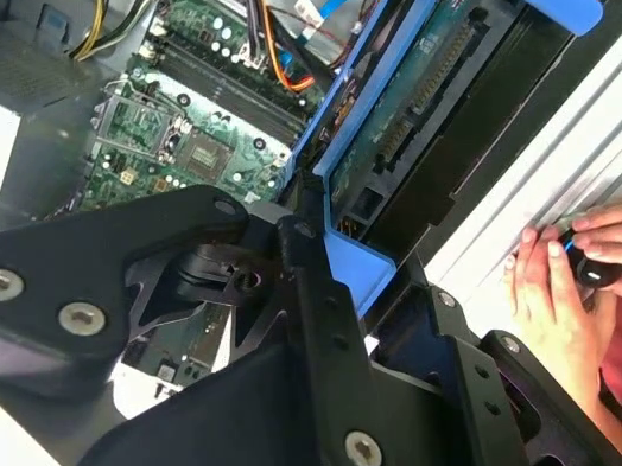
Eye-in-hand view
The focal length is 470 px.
<question>Where along the depth axis is the disk near (416, 96), counting from the camera? I need it in meters. Leave out the unit.</question>
<answer>0.120</answer>
<question>How far off is the spot at pixel (600, 269) from whoever took this picture? I need it in meters. Leave out the unit.</question>
<answer>0.436</answer>
<question>From the camera, how far is the spot at pixel (36, 91)? I need it in meters. Leave out the unit.</question>
<answer>0.316</answer>
<question>how far between the spot at pixel (36, 91) and the disk near (416, 96)
I need it in meters. Leave out the unit.</question>
<answer>0.293</answer>
<question>How far into the scene is the spot at pixel (228, 114), counting from the camera? I need it in meters. Leave out the unit.</question>
<answer>0.417</answer>
<question>Length of the straight line joining the spot at pixel (566, 310) and the spot at pixel (600, 269)? I need it in meters. Leave out the unit.</question>
<answer>0.049</answer>
